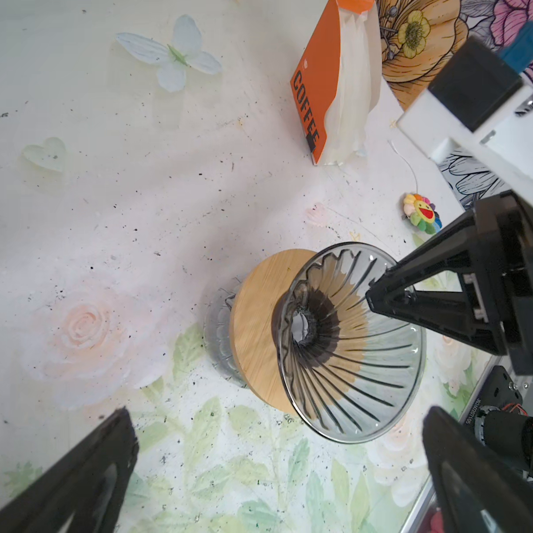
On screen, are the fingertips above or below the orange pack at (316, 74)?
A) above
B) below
B

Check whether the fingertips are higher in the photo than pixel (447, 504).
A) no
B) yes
B

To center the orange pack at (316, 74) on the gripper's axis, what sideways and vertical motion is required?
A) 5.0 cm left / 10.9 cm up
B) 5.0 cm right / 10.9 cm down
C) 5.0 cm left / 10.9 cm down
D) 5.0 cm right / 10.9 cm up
D

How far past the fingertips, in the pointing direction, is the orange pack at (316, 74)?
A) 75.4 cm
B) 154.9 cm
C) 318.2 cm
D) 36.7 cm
D

